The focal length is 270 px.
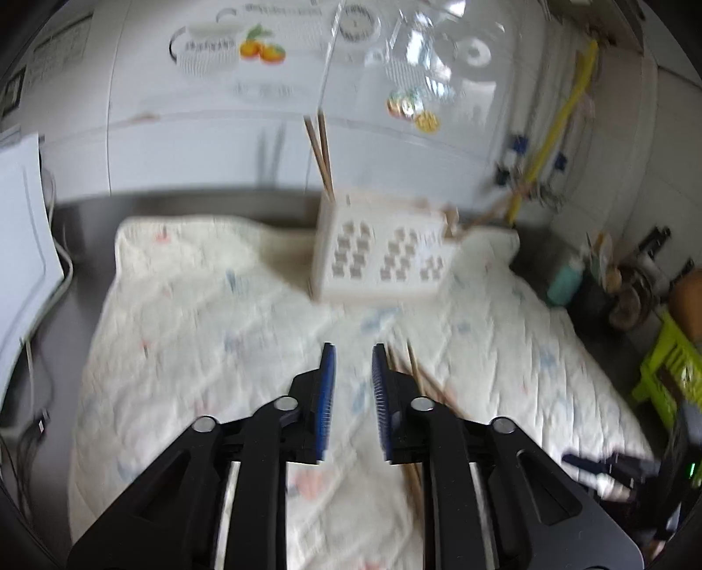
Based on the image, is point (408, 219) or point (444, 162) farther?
point (444, 162)

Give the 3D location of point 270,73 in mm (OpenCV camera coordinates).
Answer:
(-111, -281, 268)

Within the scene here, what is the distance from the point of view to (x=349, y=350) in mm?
298

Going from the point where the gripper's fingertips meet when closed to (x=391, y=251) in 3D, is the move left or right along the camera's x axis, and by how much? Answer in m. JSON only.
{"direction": "right", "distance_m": 0.046}

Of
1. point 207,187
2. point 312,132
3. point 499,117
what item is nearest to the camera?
point 312,132

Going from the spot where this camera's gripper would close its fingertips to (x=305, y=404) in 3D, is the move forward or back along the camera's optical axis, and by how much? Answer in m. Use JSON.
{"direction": "back", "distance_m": 0.051}

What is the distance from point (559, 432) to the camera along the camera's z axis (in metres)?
0.23

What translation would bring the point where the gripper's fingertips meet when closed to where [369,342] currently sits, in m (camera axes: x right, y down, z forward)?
(0.018, 0.035, 0.185)

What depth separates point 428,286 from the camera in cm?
38.4

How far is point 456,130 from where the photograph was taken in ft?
1.28

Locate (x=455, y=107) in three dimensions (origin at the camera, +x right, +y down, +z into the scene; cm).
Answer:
(17.1, -29.7, 36.2)

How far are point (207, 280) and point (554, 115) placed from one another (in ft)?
2.52

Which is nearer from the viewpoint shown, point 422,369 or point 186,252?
point 422,369

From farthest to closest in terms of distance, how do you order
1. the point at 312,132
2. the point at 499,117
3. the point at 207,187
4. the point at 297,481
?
the point at 499,117, the point at 207,187, the point at 312,132, the point at 297,481

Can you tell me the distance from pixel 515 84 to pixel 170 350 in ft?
2.27

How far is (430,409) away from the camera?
0.243ft

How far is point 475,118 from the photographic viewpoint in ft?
1.25

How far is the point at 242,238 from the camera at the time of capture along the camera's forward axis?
36.6cm

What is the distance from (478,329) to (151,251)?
19.92 inches

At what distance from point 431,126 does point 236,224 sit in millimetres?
343

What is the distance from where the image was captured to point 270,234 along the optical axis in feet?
1.21

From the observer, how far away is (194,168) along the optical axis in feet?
1.04

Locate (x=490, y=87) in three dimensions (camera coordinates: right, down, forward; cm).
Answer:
(24.7, -35.3, 34.5)

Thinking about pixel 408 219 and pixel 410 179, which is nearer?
pixel 408 219

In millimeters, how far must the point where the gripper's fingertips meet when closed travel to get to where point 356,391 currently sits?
144

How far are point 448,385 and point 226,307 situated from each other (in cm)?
28.1

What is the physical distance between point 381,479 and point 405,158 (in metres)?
0.43
